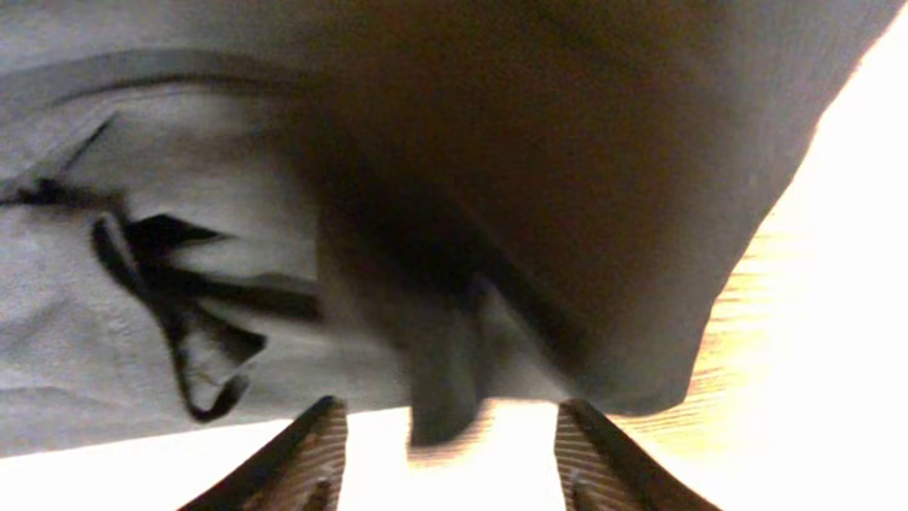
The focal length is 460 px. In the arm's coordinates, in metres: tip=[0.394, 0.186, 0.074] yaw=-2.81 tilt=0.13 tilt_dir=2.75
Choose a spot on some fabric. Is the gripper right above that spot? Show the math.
Fabric: at (477, 178)
Going straight down, the gripper lands at: (428, 240)
Error right in the picture ≈ 0.016 m
Error up in the picture ≈ 0.023 m
Picture right, in the arm's axes = (cos(yaw), sin(yaw)) = (cos(-2.81), sin(-2.81)) = (-0.946, -0.326)
Picture up, in the arm's axes = (-sin(yaw), cos(yaw)) = (0.326, -0.946)
Move = error right × picture right + error up × picture up = 0.016 × (-0.946, -0.326) + 0.023 × (0.326, -0.946) = (-0.008, -0.027) m
New position = tip + move = (0.394, 0.186) + (-0.008, -0.027) = (0.386, 0.159) m
Distance to move = √((-0.008)² + (-0.027)²) = 0.028 m
Lined up (within 0.02 m)? 0.028 ≥ 0.02, so no
